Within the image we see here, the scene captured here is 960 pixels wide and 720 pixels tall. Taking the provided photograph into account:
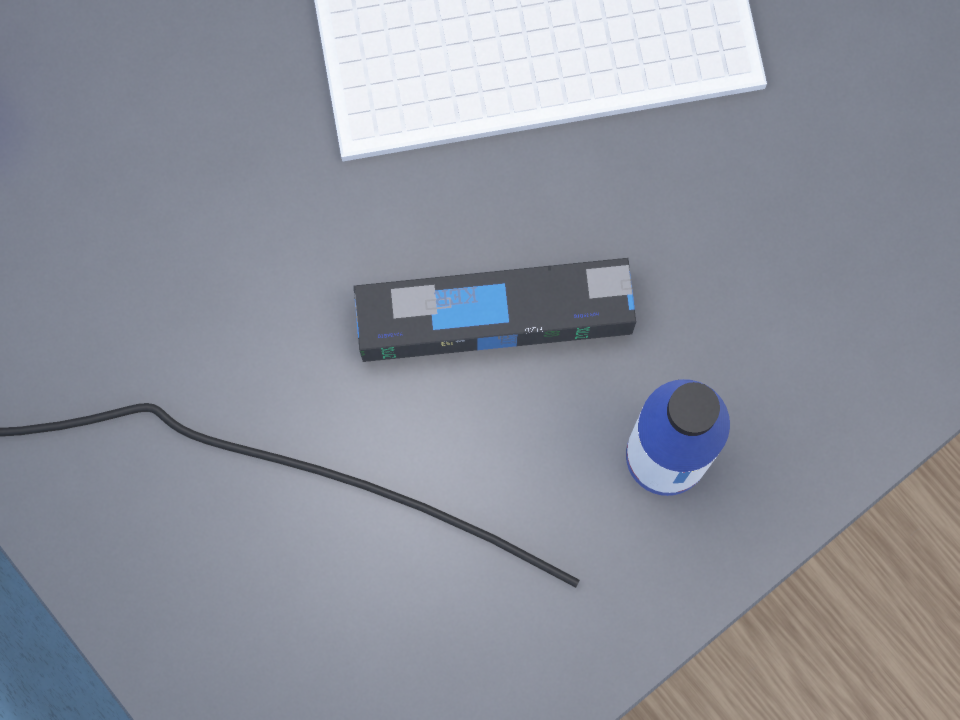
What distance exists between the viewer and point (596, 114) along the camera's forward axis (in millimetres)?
1344

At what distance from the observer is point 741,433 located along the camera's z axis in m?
1.306

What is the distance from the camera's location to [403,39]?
134.8 cm

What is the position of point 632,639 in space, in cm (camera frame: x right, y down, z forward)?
(10.1, 18.5, 127.8)

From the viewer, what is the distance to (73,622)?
1.281m

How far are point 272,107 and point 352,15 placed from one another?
0.085m

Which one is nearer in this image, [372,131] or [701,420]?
[701,420]

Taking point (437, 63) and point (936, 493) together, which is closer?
point (437, 63)

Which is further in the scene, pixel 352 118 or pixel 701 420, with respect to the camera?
pixel 352 118

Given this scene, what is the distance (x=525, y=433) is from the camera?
4.287ft

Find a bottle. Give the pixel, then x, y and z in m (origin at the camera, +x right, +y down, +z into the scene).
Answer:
[677, 437], at (0.118, 0.046, 1.152)

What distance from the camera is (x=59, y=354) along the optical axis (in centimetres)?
131.9

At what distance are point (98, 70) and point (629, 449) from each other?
462 mm

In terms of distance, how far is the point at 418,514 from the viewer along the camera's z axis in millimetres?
1296

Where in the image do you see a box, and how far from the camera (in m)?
[494, 309], 1.285 m

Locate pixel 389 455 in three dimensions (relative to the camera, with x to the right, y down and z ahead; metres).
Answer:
(-0.061, 0.065, 1.304)

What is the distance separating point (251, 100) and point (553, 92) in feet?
0.697

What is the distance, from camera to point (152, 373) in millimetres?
1316

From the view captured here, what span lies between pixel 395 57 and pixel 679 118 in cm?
20.3
